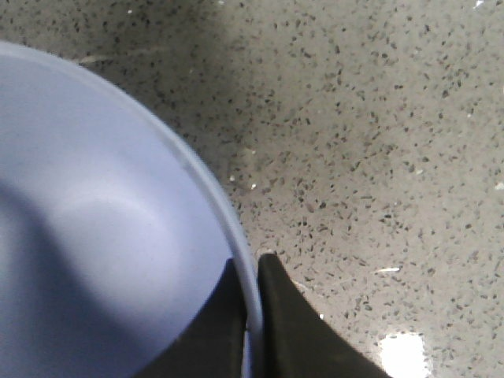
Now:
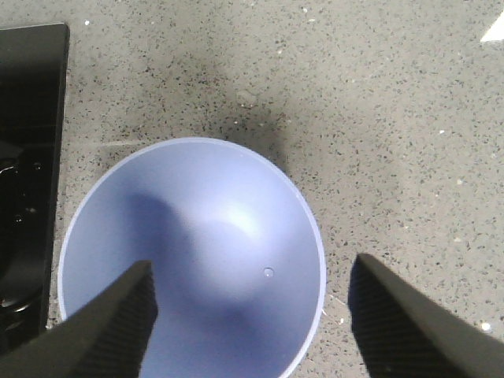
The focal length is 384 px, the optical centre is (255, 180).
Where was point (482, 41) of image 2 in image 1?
out of view
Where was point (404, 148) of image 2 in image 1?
[416, 37]
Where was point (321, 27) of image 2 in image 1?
out of view
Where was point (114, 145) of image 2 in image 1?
out of view
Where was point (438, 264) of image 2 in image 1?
[468, 226]
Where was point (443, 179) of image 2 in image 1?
[480, 88]
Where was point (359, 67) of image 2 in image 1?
out of view
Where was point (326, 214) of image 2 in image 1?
[290, 160]
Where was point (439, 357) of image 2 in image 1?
on the gripper
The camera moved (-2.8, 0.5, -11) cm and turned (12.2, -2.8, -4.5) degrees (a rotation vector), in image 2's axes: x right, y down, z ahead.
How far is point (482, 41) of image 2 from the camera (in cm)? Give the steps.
Same point in image 1: out of view, so can't triangulate
Depth by eye ~ 29.2 cm
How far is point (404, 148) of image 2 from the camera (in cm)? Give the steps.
Same point in image 1: (416, 37)
Lens distortion: small
Corrected for the turn = (416, 37) rotated by (-12.2, 2.8, 4.5) degrees = (437, 135)
Parallax in x = 437 - 404 = 33 px
Pixels from centre = 437 - 255 = 182 px
Depth = (focal length * move right - pixels from centre * move ahead) / parallax = (384 * (-2.8) - 182 * (-11)) / 33 = (-1075.2 - (-2002)) / 33 = 926.8 / 33 = 28.1 cm
